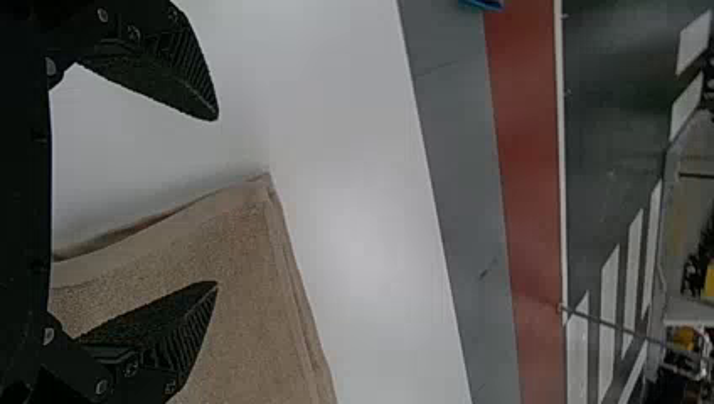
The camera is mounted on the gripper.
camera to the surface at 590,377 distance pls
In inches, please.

160 in.

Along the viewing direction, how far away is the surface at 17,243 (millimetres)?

Somewhere near 94 mm.

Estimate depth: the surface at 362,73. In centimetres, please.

Close to 35 cm.

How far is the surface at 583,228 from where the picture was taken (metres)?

Its depth is about 3.26 m.

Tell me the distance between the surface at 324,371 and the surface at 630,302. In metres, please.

It comes to 5.98 m.

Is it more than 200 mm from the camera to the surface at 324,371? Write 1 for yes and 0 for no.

1

